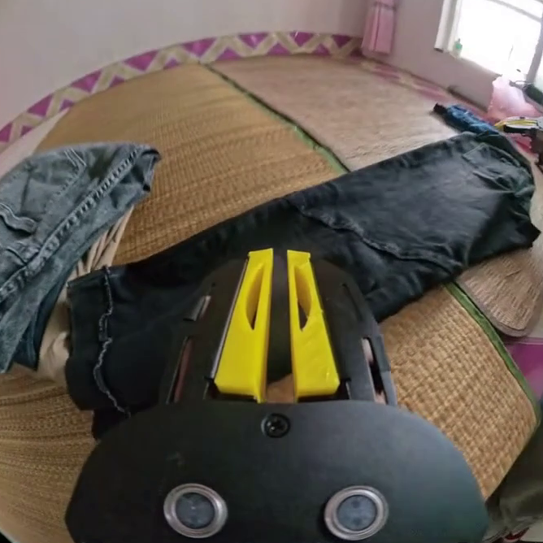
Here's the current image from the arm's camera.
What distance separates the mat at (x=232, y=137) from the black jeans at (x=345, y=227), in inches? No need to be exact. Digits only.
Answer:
20
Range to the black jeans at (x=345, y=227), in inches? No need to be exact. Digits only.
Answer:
18
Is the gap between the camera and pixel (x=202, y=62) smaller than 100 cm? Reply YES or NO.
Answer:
NO
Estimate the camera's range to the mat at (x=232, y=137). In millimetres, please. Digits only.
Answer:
666
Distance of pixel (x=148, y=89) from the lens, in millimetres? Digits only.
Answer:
1183
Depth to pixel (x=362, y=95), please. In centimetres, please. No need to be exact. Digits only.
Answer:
101
